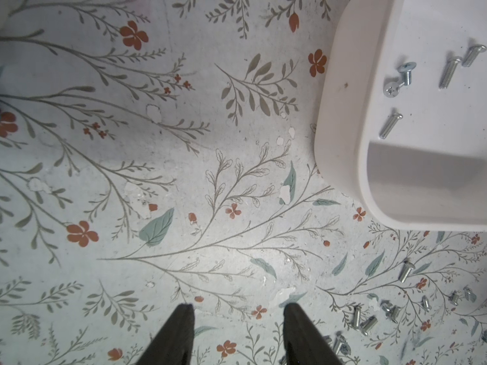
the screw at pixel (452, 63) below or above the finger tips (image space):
above
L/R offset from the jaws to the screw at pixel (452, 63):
right 177 mm
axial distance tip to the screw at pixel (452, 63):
149 mm
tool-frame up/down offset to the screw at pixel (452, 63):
up 96 mm
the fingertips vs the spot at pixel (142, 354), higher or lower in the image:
higher
